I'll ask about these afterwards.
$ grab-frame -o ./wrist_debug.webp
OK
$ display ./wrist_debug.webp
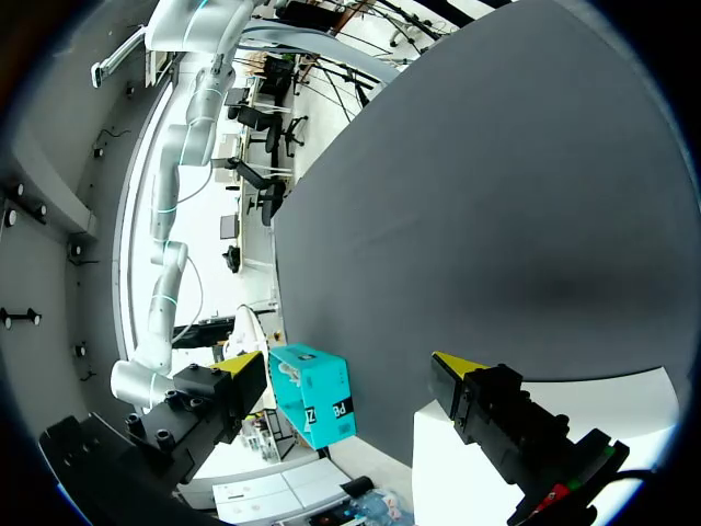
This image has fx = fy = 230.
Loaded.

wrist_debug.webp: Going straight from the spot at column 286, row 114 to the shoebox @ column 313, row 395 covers 450.5 cm.
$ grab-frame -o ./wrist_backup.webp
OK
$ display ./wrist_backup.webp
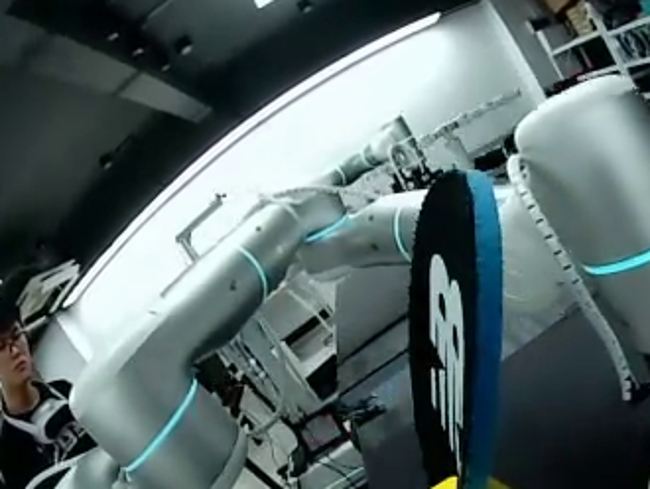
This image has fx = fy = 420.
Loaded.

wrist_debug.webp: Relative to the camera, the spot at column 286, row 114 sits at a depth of 352.5 cm.
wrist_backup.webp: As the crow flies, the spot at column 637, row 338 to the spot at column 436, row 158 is 433.6 cm.
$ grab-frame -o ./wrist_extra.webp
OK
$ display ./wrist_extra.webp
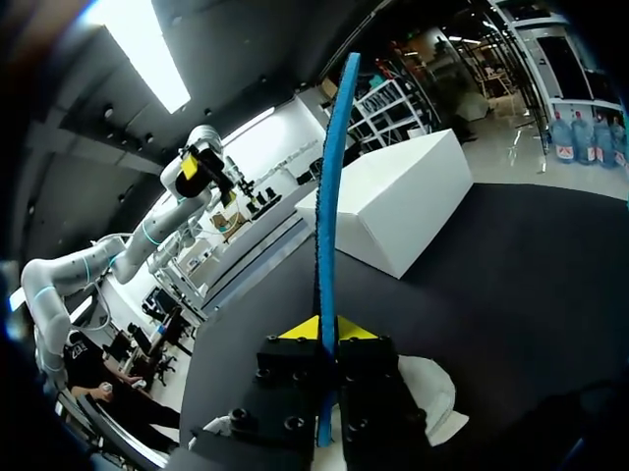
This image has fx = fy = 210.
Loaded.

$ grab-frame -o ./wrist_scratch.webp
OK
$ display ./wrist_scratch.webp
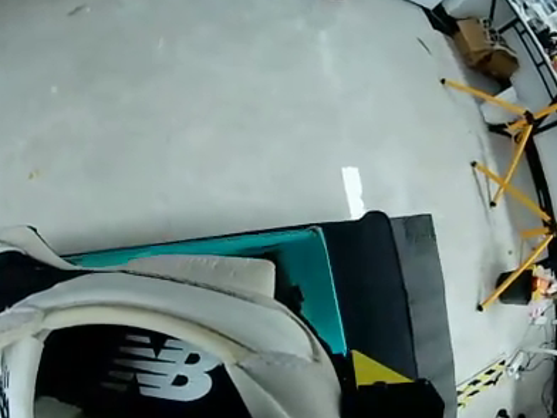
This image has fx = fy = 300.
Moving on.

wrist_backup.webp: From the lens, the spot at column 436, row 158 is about 432.5 cm away.
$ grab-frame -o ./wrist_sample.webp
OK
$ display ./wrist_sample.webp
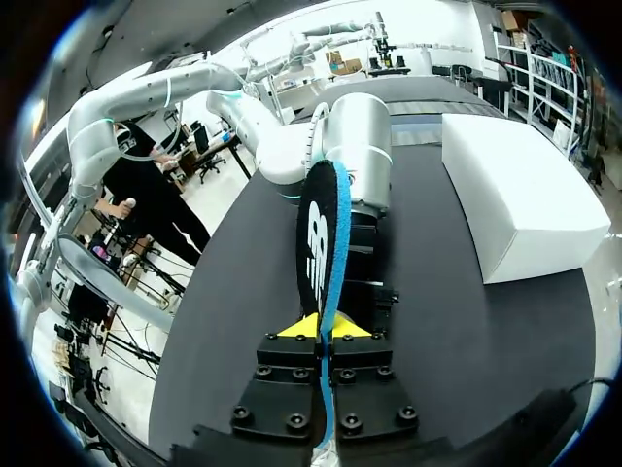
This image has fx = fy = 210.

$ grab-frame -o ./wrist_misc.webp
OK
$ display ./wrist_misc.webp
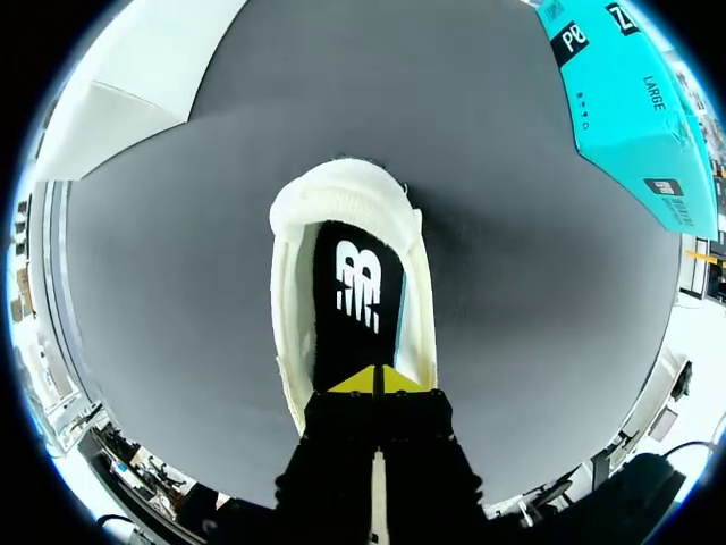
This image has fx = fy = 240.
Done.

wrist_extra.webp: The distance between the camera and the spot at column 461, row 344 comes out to 17.8 cm.
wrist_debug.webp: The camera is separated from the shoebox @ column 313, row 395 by 58.8 cm.
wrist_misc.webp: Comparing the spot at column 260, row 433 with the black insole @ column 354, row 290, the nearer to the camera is the black insole @ column 354, row 290.
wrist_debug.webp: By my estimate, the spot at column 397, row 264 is 48.1 cm from the camera.
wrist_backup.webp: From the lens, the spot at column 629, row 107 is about 19.2 cm away.
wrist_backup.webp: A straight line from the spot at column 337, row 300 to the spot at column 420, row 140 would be 217.5 cm long.
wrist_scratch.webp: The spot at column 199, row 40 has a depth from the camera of 132.4 cm.
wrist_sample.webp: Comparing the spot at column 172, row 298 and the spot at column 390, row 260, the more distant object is the spot at column 172, row 298.
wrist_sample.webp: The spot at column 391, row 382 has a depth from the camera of 6.0 cm.
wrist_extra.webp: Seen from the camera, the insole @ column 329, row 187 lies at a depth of 7.6 cm.
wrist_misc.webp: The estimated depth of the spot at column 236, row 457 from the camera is 23.6 cm.
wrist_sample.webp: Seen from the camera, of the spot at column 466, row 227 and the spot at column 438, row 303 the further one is the spot at column 466, row 227.
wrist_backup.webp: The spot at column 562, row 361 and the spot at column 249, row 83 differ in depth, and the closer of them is the spot at column 562, row 361.
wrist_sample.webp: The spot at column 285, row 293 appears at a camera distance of 36.6 cm.
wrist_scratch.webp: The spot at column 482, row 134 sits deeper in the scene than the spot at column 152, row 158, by 64.6 cm.
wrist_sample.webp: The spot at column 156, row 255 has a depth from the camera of 225.5 cm.
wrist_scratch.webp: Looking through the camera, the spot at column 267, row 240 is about 23.6 cm away.
